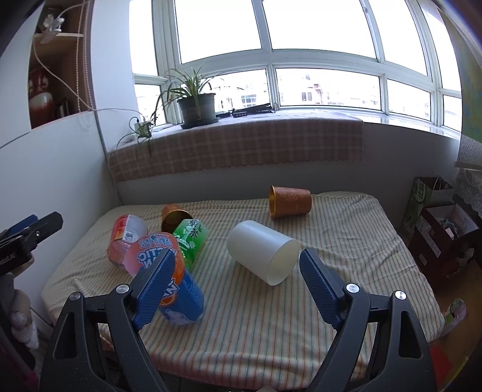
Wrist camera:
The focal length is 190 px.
dist the orange cup near (290, 201) to the white cup near (263, 256): 17 centimeters
range to the white cup near (263, 256): 23 centimeters
front-most of the orange cup near (290, 201), the striped tablecloth near (331, 241): the striped tablecloth
the white cup near (263, 256) length: 11 centimeters
the white cup near (263, 256) grip opening: 7 centimeters
